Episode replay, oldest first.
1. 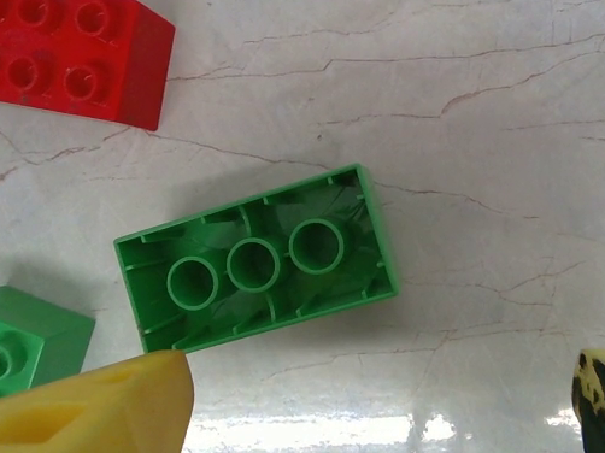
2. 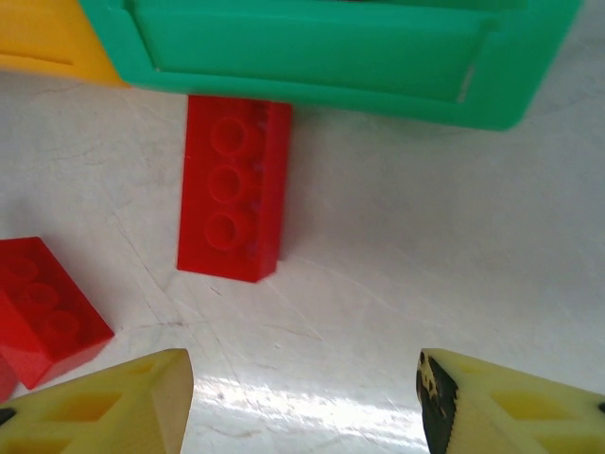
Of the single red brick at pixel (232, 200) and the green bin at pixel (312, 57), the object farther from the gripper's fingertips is the green bin.
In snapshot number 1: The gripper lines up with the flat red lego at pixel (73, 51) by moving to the left.
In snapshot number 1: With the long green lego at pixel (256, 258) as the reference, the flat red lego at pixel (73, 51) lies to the left in the picture.
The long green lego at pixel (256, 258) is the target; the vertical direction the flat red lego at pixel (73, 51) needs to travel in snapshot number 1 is down.
